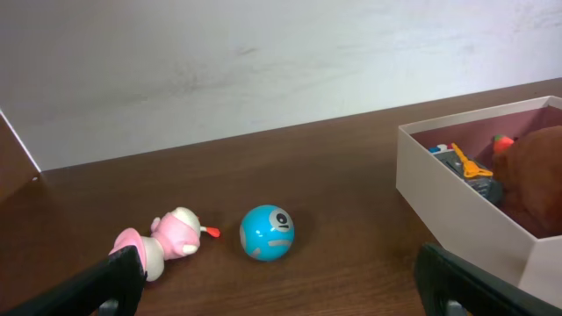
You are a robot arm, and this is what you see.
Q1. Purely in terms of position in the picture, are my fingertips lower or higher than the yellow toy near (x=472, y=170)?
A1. Lower.

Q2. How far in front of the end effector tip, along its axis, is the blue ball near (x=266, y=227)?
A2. Approx. 6.2in.

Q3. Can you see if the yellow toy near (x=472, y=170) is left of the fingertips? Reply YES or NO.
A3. NO.

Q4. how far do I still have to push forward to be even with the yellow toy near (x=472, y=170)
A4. Approx. 6.7in.

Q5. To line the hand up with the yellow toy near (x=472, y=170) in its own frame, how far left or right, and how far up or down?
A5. Right by 7.2in / down by 2.3in.

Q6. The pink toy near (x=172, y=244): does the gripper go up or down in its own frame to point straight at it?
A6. Down.

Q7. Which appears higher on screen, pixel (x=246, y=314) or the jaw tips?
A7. The jaw tips.

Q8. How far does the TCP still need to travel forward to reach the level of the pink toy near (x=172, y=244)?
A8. Approx. 6.8in.

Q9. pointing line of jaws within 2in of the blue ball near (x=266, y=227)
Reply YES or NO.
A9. NO.

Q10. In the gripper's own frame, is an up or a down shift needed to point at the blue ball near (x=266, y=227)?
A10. Down.

